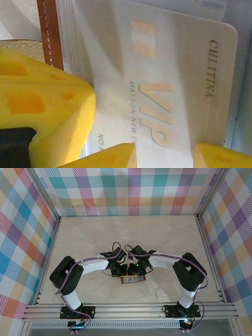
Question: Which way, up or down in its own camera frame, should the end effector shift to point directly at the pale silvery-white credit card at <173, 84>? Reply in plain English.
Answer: To point straight at the pale silvery-white credit card at <173, 84>, the robot's hand shifts in its camera picture up.

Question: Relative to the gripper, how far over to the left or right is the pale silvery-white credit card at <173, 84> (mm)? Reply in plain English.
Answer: The lateral shift required before the jaws line up with the pale silvery-white credit card at <173, 84> is 2 mm right.

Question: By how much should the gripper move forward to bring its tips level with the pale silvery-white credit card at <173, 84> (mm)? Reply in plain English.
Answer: The forward offset of the pale silvery-white credit card at <173, 84> from the gripper's fingertips along the tool axis is 6 mm.

